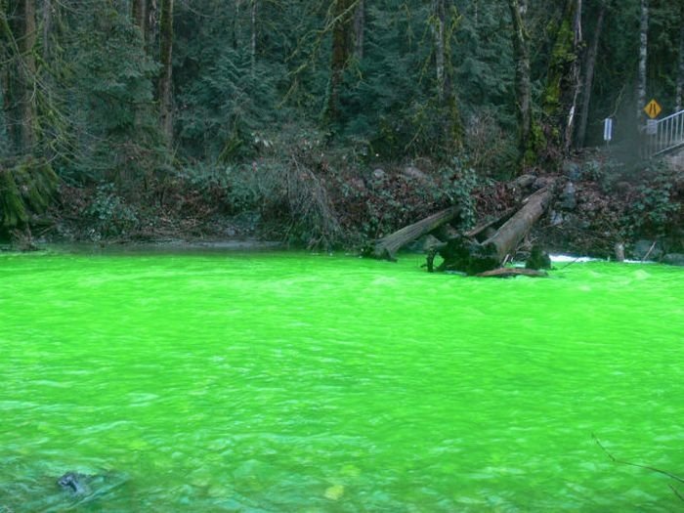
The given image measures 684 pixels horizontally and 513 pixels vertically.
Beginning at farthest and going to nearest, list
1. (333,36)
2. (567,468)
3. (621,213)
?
(333,36), (621,213), (567,468)

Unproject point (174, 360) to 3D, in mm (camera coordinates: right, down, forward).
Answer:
(-1050, 649, 5023)

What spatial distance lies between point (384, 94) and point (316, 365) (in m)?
17.0

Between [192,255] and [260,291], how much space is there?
4773 millimetres

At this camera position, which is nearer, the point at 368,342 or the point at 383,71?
the point at 368,342

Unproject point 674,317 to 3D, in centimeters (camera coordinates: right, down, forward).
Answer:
(290, 53, 698)

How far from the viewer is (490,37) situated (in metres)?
21.6

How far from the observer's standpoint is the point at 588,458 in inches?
129

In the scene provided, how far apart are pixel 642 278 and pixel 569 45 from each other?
786cm

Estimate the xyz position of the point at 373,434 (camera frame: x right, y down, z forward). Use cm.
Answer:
(14, 79, 355)

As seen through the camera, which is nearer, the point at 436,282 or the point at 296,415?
the point at 296,415

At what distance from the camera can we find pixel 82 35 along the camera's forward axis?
53.1ft

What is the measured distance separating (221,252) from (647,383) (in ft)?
31.8

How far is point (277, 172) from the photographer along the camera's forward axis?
13844 mm

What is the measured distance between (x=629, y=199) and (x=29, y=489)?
12.9 m

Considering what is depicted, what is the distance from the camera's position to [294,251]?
541 inches

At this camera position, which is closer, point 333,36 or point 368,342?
point 368,342

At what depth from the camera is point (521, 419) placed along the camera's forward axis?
379cm

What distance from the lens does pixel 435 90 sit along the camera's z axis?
64.3 feet

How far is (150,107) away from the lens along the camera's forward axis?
1627cm

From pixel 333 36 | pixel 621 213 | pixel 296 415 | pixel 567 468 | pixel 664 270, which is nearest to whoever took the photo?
pixel 567 468

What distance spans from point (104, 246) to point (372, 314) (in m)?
8.46

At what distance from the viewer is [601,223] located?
1394 cm
